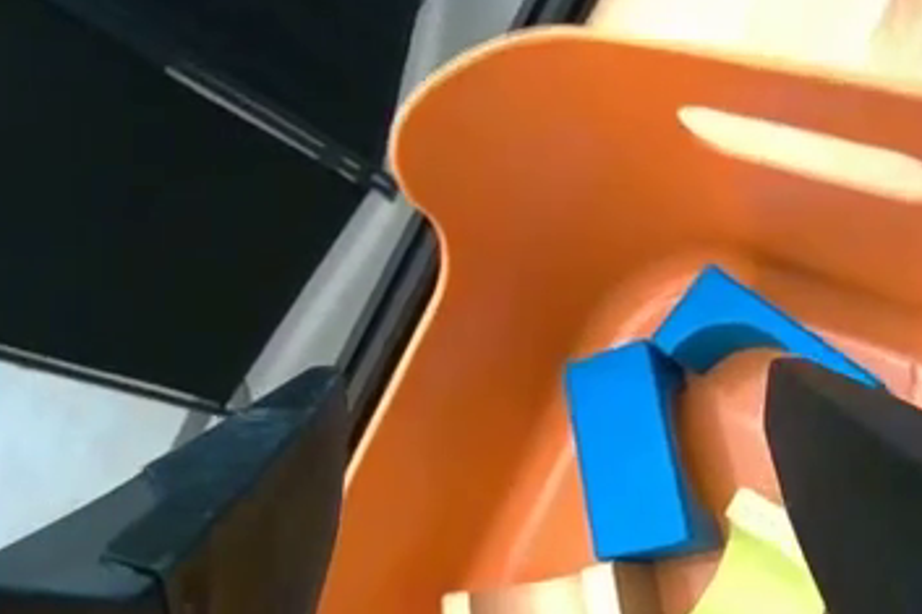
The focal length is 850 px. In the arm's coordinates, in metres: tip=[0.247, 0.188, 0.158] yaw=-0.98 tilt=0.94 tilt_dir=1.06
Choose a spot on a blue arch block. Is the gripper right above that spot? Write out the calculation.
Blue arch block: pixel (651, 523)
Where the gripper would land: (826, 551)
Offset right in the picture ≈ -0.040 m
Offset up in the picture ≈ 0.009 m
Picture right, in the arm's axes = (cos(yaw), sin(yaw)) = (cos(-0.98), sin(-0.98)) = (0.557, -0.830)
Picture up, in the arm's axes = (-sin(yaw), cos(yaw)) = (0.830, 0.557)
Move = offset right × picture right + offset up × picture up = -0.040 × (0.557, -0.830) + 0.009 × (0.830, 0.557) = (-0.015, 0.038) m
Target = tip + move = (0.247, 0.188) + (-0.015, 0.038) = (0.232, 0.226) m
Length of the move = √((-0.015)² + 0.038²) = 0.041 m
Lined up (within 0.02 m)? 0.041 ≥ 0.02, so no
